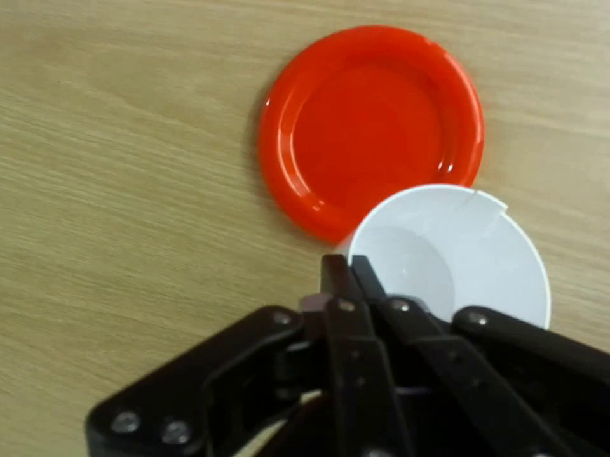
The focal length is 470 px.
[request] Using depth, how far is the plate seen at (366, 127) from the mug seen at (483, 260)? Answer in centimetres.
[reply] 12.9 cm
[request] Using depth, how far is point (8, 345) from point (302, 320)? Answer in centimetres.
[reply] 31.9 cm
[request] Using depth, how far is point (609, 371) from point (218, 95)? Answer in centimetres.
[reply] 26.6 cm
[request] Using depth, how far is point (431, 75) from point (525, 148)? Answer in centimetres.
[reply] 7.2 cm
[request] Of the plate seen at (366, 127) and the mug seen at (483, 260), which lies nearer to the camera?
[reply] the mug
